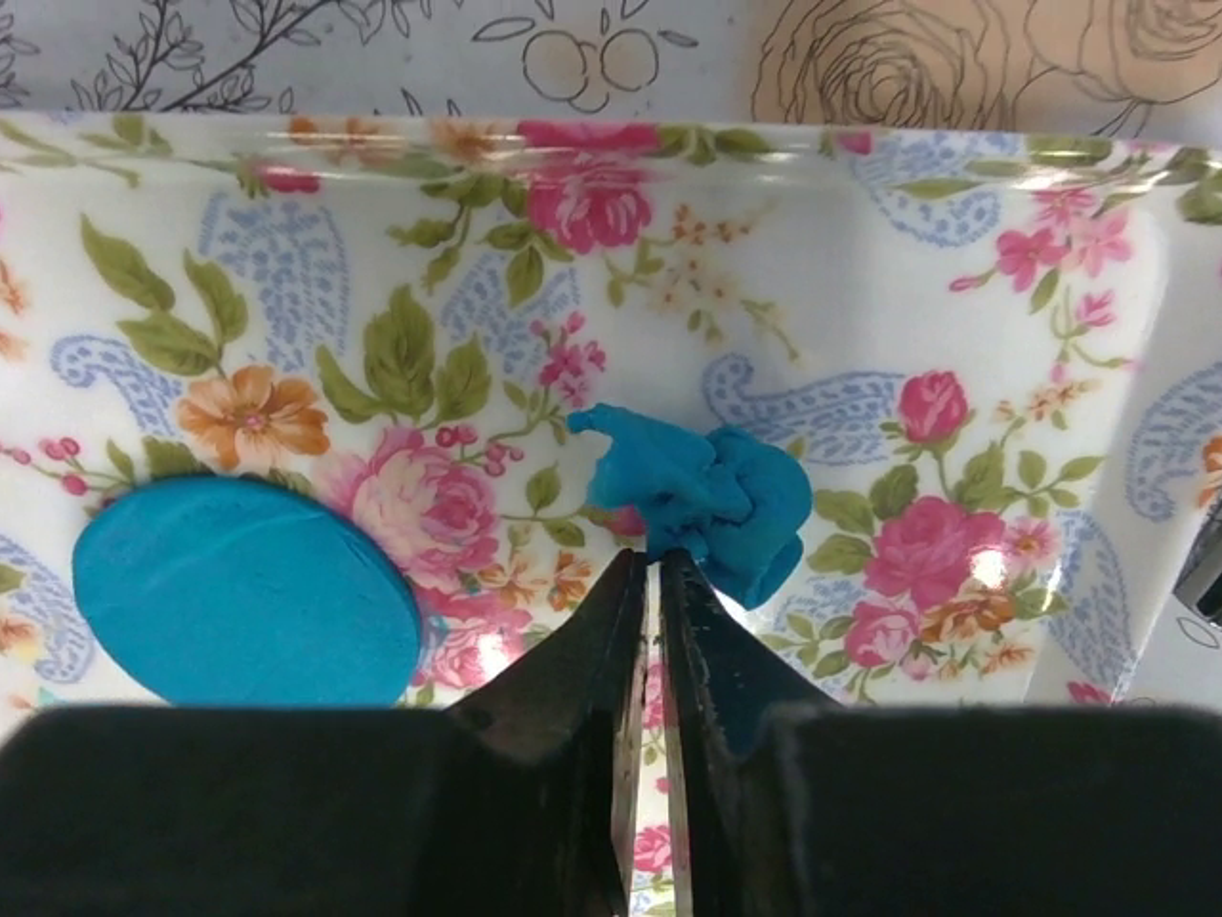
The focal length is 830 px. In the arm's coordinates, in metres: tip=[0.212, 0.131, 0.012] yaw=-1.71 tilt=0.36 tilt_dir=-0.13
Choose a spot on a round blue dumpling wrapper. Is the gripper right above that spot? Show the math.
Round blue dumpling wrapper: pixel (247, 595)
Where the gripper would land: (653, 548)
Gap right in the image ≈ -0.076 m
Gap up in the image ≈ -0.008 m
Image right, in the arm's axes = (cos(yaw), sin(yaw)) = (cos(-1.71), sin(-1.71)) = (-0.139, -0.990)
Image up, in the arm's axes = (-sin(yaw), cos(yaw)) = (0.990, -0.139)
Move = gap right × image right + gap up × image up = -0.076 × (-0.139, -0.990) + (-0.008) × (0.990, -0.139) = (0.003, 0.076) m
Goal = tip + move = (0.212, 0.131) + (0.003, 0.076) = (0.215, 0.207) m
Length of the move = √(0.003² + 0.076²) = 0.076 m
Lined up (within 0.02 m)? 0.076 ≥ 0.02, so no
